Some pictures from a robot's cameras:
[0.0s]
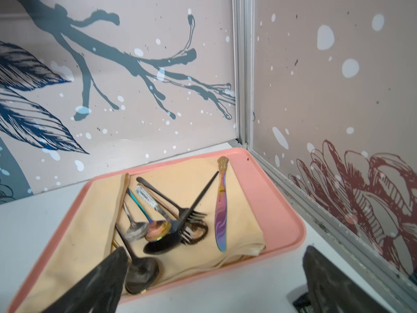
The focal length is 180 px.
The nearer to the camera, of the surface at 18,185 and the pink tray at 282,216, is the pink tray at 282,216.
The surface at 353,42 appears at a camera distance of twenty-three centimetres.
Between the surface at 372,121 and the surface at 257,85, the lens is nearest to the surface at 372,121.
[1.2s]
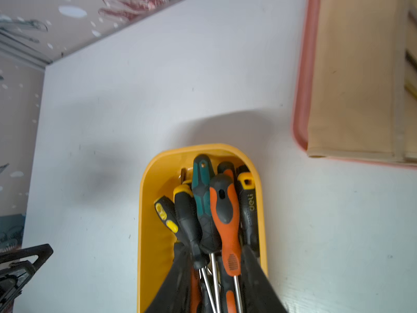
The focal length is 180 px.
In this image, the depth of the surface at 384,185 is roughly eighteen centimetres.
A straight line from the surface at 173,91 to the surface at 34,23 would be forty-six centimetres long.
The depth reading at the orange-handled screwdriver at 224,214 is eighteen centimetres.
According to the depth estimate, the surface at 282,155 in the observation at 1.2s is twenty-two centimetres from the camera.
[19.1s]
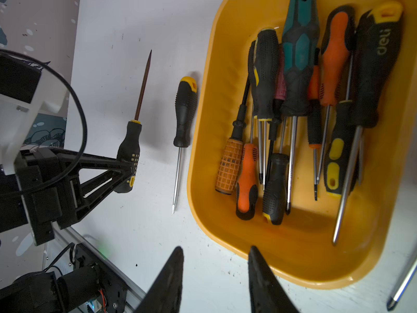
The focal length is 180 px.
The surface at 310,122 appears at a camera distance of eighteen centimetres.
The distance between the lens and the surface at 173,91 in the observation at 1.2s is thirty-two centimetres.
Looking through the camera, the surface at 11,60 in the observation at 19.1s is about thirteen centimetres away.
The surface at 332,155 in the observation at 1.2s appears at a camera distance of eighteen centimetres.
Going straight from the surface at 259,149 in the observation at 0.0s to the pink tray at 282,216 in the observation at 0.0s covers twenty-seven centimetres.
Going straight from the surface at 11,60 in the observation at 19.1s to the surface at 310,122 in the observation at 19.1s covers twenty-six centimetres.
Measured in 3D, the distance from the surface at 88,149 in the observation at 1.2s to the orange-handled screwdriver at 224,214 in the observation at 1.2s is thirty-eight centimetres.
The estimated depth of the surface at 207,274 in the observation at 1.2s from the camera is twenty centimetres.
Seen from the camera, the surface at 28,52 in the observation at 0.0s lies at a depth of thirty-seven centimetres.
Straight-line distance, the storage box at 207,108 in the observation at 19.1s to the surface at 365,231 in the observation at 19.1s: seventeen centimetres.
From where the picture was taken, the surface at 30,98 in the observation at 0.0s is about forty-one centimetres away.
